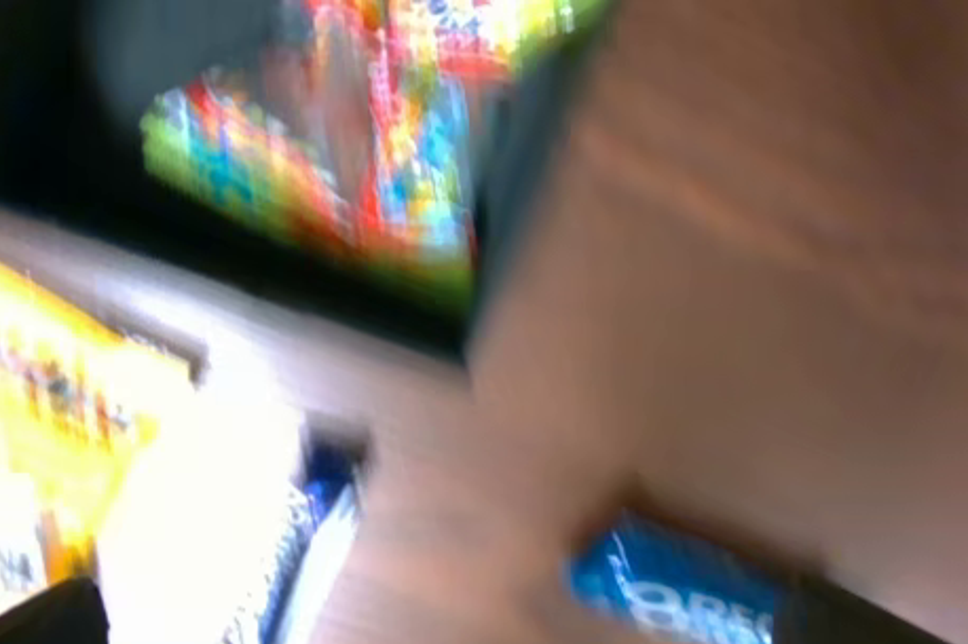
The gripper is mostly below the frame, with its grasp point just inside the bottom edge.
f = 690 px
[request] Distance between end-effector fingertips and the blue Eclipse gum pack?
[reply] 267 mm
